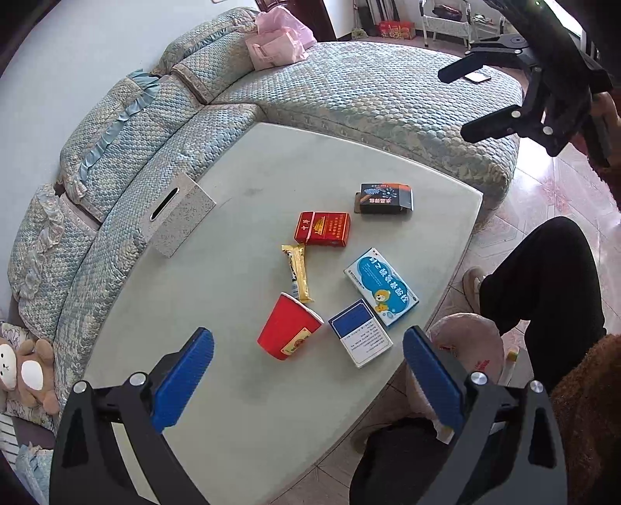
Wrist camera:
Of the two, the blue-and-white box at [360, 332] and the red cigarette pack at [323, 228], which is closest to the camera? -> I'd say the blue-and-white box.
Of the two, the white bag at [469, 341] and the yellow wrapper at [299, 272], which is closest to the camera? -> I'd say the yellow wrapper.
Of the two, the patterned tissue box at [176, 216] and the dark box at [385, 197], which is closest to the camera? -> I'd say the dark box.
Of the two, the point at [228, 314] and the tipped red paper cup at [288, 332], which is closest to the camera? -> I'd say the tipped red paper cup at [288, 332].
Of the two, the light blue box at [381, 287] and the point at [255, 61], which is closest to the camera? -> I'd say the light blue box at [381, 287].
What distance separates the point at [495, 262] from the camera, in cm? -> Looks like 70.8 cm.
